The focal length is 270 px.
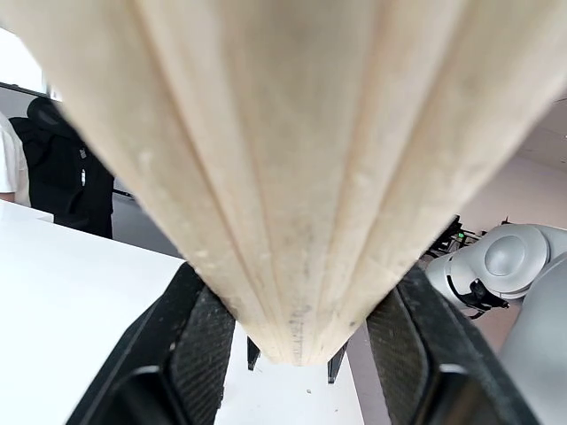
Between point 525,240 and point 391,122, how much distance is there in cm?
26.1

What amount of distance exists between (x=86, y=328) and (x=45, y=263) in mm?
210

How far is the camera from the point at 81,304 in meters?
0.42

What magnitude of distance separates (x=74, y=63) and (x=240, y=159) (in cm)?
2.3

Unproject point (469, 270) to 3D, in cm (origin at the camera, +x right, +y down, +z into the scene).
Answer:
(17.4, 3.9, 26.4)

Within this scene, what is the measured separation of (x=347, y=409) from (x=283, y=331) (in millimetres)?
389

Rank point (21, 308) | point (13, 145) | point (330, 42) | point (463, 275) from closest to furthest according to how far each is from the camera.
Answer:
point (330, 42)
point (463, 275)
point (21, 308)
point (13, 145)

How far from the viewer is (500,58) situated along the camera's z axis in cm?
3.4

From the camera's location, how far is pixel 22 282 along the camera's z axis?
1.396 ft

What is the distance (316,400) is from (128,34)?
44.8cm

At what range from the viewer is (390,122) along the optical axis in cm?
3.8

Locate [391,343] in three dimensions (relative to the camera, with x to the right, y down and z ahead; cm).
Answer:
(2.4, 2.7, 6.5)

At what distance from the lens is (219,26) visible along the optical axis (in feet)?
0.10

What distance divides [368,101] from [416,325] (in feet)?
0.15

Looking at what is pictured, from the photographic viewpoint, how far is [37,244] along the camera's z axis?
1.772ft

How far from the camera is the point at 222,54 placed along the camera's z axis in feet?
0.11

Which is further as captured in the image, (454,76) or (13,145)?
(13,145)

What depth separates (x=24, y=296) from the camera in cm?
40.0

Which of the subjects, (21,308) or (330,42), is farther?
(21,308)

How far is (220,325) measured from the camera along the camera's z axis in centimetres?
7.1

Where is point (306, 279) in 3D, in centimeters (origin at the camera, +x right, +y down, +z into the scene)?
(0.3, 1.1, 6.0)

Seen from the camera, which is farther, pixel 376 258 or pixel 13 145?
pixel 13 145

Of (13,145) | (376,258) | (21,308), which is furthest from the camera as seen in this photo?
(13,145)
